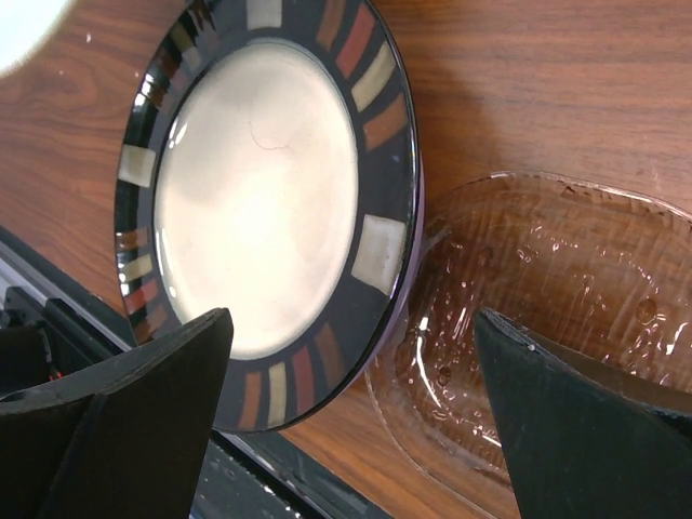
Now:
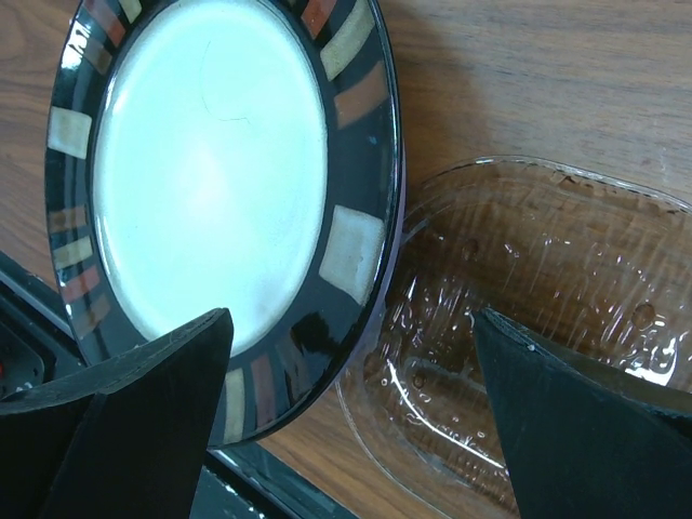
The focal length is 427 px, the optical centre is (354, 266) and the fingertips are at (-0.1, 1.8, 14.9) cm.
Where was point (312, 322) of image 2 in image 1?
[346, 316]
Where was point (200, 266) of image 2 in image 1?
[247, 276]
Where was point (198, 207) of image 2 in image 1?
[246, 224]
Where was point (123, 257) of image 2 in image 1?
[179, 272]
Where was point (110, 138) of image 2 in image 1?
[171, 169]
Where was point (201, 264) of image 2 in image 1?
[248, 274]
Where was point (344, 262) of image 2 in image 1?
[373, 261]
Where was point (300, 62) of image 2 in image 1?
[334, 98]
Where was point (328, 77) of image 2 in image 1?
[358, 109]
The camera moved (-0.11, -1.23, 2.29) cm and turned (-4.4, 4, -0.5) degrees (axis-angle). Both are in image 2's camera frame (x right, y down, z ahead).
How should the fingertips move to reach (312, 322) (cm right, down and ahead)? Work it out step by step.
In image 1: (346, 316)
Lens distortion: small
Corrected for the turn = (346, 316) rotated by (4.4, -4, 0.5) degrees = (316, 283)
Disparity in y = 283 - 322 = -39 px
Pixels from centre = 283 - 266 = 17 px
Depth = (focal length × move down - pixels from centre × move ahead) / disparity = (427 × (-1.23) - 17 × 2.29) / (-39) = (-525.21 - 38.93) / (-39) = -564.14 / (-39) = 14.5 cm
Right of the camera = (x - centre x) × depth / focal length = (312 - 354) × 14.5 / 427 = -1.4 cm
Down from the camera = (y - centre y) × depth / focal length = (322 - 266) × 14.5 / 427 = 1.9 cm
Offset = (right, down, depth) - fingertips = (-1.4, 1.9, 14.5) - (-0.1, 1.8, 14.9) = (-1.3, 0.1, -0.4) cm
Is that point where the fingertips would close? yes
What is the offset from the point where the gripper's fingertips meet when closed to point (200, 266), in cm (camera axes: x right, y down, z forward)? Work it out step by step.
In image 1: (247, 276)
Lens distortion: small
Corrected for the turn = (247, 276) rotated by (4.4, -4, 0.5) degrees = (215, 242)
Disparity in y = 242 - 266 = -24 px
Pixels from centre = 242 - 266 = -24 px
Depth = (focal length × move down - pixels from centre × move ahead) / disparity = (427 × (-1.23) - (-24) × 2.29) / (-24) = (-525.21 - (-54.96)) / (-24) = -470.25 / (-24) = 19.6 cm
Right of the camera = (x - centre x) × depth / focal length = (200 - 354) × 19.6 / 427 = -7.1 cm
Down from the camera = (y - centre y) × depth / focal length = (266 - 266) × 19.6 / 427 = 0.0 cm
Offset = (right, down, depth) - fingertips = (-7.1, 0.0, 19.6) - (-0.1, 1.8, 14.9) = (-7.0, -1.8, 4.7) cm
Is that point where the fingertips would close? no
